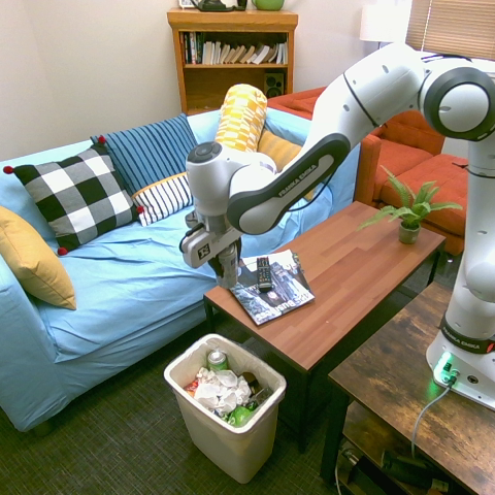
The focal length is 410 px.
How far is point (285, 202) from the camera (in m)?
0.731
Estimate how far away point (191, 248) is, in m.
0.856
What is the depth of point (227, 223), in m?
0.863
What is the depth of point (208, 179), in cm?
77.1
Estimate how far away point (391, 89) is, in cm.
64.8
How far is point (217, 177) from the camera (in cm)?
77.4
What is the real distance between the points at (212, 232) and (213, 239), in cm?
2.5
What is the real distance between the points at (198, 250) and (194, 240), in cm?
2.7
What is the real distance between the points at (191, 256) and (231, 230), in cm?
11.5
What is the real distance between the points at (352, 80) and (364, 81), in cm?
2.2
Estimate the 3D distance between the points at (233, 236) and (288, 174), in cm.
29.5
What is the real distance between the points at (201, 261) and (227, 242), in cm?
7.7
